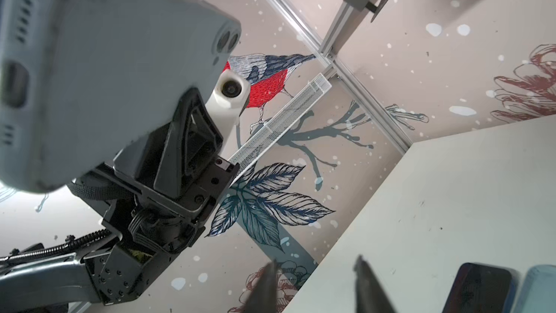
1. Right or left: which direction should I push the phone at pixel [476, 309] to close its gap with the photo's centre line?
A. left
B. right
A. left
2. Which vertical edge of the frame is not the closest one to the phone, right or left?
A. right
B. left
B. left
